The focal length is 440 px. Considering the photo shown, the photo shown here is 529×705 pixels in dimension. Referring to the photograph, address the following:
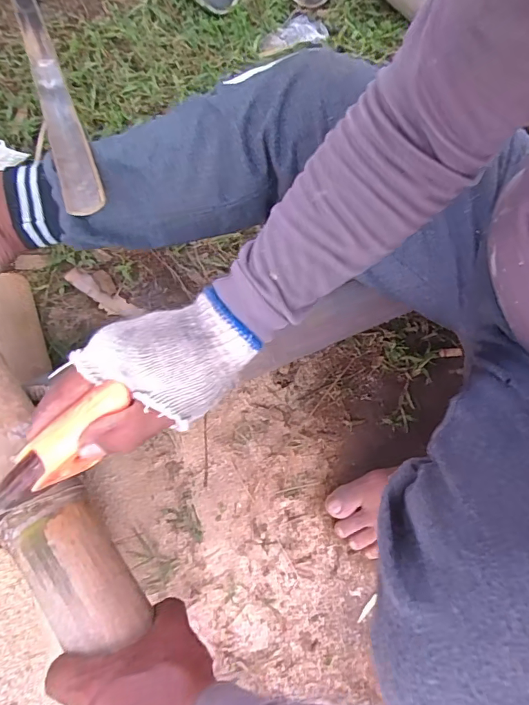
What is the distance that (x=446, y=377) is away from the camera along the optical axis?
594 mm

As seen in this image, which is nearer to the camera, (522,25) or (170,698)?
(522,25)

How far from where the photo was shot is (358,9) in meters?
0.88

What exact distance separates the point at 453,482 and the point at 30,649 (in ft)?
1.74

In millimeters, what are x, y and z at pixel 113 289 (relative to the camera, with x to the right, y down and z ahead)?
(-214, -93, 643)

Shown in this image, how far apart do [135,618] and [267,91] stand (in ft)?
1.55

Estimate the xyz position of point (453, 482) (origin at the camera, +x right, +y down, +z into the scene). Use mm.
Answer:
(92, 62, 213)

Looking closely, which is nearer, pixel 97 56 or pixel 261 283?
pixel 261 283

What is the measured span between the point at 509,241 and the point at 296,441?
354 mm

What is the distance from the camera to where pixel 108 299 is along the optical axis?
0.64 meters

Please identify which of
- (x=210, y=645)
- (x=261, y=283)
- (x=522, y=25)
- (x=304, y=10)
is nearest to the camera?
(x=522, y=25)

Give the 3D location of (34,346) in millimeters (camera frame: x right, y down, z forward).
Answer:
(-284, -11, 573)

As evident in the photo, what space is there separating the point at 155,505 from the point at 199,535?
64 millimetres

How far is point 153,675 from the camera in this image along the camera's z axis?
0.33 meters

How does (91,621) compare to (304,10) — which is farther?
(304,10)

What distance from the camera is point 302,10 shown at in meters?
0.89

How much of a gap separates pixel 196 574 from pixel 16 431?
264 mm

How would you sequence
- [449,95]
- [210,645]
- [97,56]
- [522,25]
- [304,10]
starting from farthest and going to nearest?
[304,10] → [97,56] → [210,645] → [449,95] → [522,25]

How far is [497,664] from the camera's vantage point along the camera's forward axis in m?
0.15

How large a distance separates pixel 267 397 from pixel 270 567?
198 millimetres

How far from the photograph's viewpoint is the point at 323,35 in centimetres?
83.7

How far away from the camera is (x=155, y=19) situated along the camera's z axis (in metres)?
0.85

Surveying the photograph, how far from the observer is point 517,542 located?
0.552 ft
